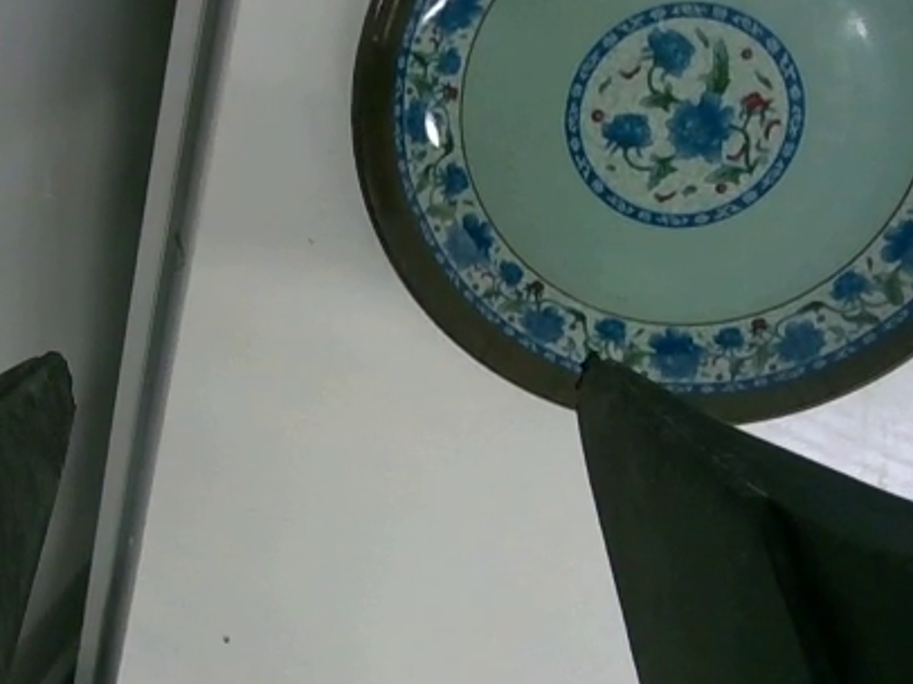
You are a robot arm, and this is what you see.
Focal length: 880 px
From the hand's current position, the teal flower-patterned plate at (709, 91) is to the right.
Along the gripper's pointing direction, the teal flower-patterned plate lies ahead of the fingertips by 8 centimeters.
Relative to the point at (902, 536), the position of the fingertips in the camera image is higher.
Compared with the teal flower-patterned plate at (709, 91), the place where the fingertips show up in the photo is lower.
